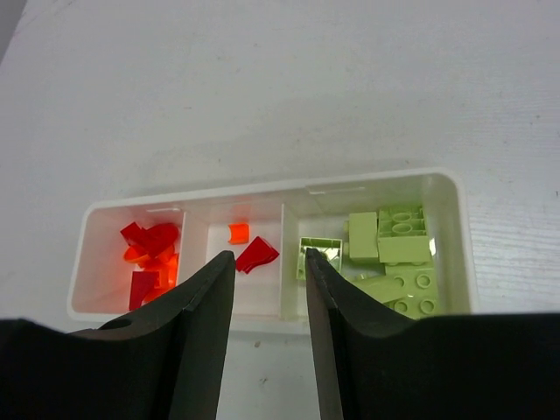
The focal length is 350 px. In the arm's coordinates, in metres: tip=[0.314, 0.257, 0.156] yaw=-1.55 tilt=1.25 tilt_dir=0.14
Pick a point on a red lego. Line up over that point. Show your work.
Red lego: at (259, 253)
Where the gripper would land: (337, 293)
Error right in the image ≈ -0.055 m
Error up in the image ≈ 0.032 m
Image right, in the arm's axes = (cos(yaw), sin(yaw)) = (cos(-1.55), sin(-1.55)) = (0.021, -1.000)
Image up, in the arm's axes = (-sin(yaw), cos(yaw)) = (1.000, 0.021)
Move = error right × image right + error up × image up = -0.055 × (0.021, -1.000) + 0.032 × (1.000, 0.021) = (0.031, 0.056) m
Target = tip + move = (0.314, 0.257) + (0.031, 0.056) = (0.345, 0.313) m
Length of the move = √(0.031² + 0.056²) = 0.064 m
Lined up to begin with (within 0.02 m)? 0.064 ≥ 0.02, so no
